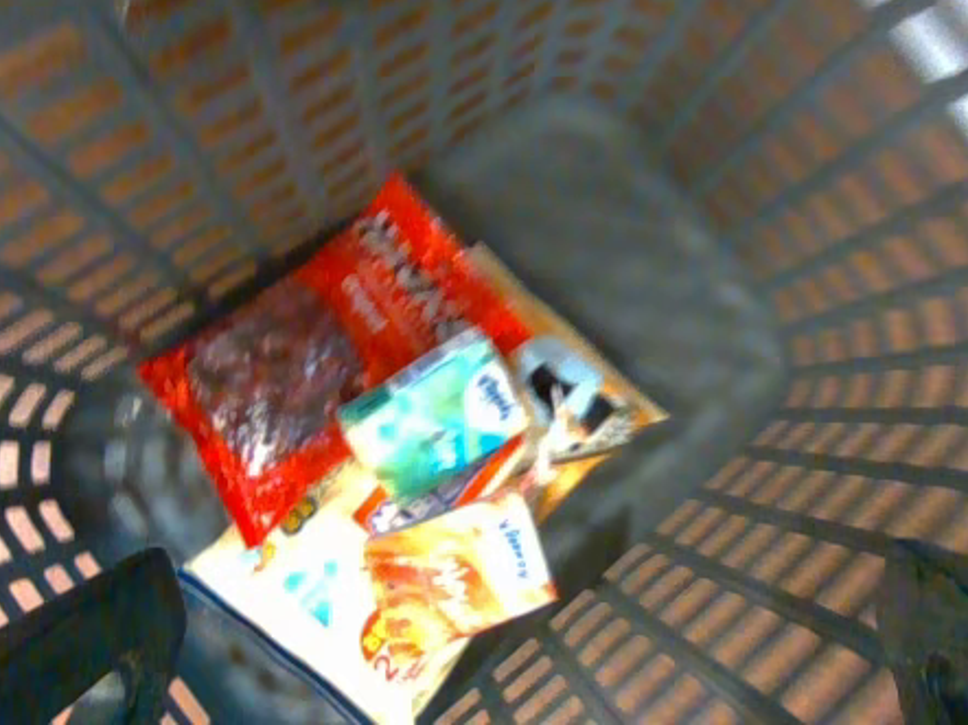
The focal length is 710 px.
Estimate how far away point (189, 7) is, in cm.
18.7
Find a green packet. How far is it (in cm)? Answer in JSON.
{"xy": [439, 417], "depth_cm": 31.6}
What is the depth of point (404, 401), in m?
0.312
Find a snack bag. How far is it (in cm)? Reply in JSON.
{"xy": [458, 570], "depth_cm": 33.2}
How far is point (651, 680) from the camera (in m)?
0.262
